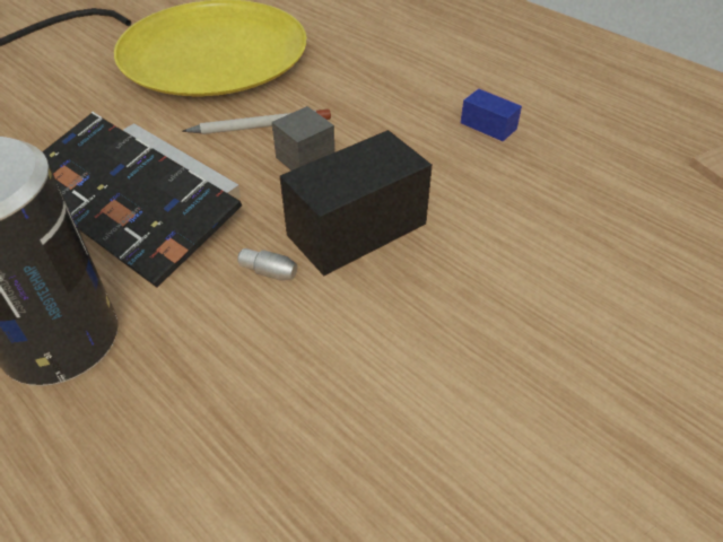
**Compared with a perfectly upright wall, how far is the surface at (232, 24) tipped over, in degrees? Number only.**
88

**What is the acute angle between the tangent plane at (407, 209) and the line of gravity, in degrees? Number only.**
0

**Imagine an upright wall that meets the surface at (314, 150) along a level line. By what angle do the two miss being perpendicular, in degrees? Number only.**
90

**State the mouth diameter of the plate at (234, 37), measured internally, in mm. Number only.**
169

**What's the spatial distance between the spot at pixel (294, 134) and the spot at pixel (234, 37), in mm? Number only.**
214

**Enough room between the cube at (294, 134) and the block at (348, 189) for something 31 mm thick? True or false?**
True

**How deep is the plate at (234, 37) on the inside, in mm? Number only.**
11

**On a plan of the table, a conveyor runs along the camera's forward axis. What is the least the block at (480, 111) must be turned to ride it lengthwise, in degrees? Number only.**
51

